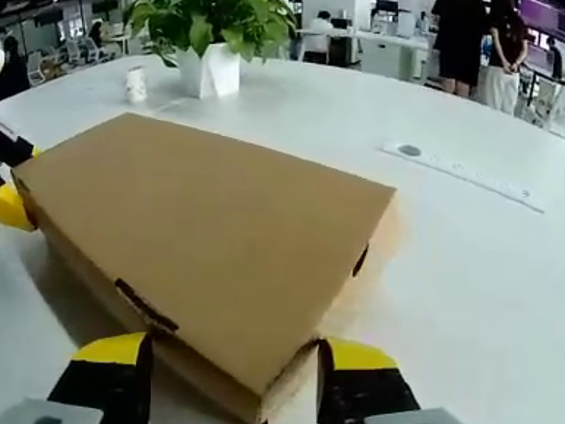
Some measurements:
Of the flat brown cardboard shoe box near x=207, y=236 and the small white cup near x=135, y=81, which has the smaller depth?
the flat brown cardboard shoe box
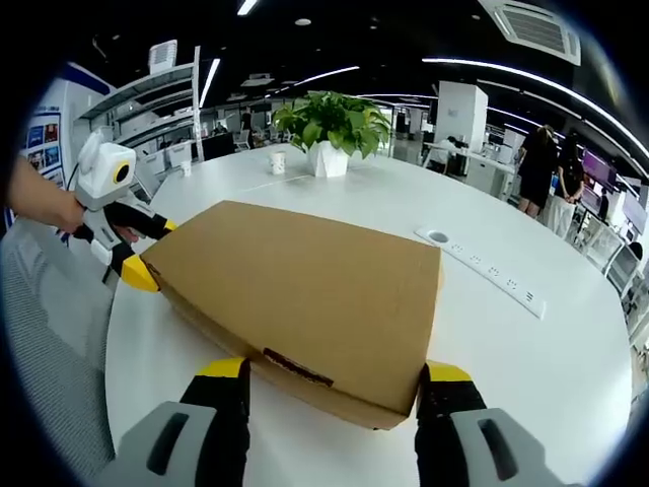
Of the power strip near x=487, y=269 and the small white cup near x=277, y=163, which has the smaller depth?
the power strip
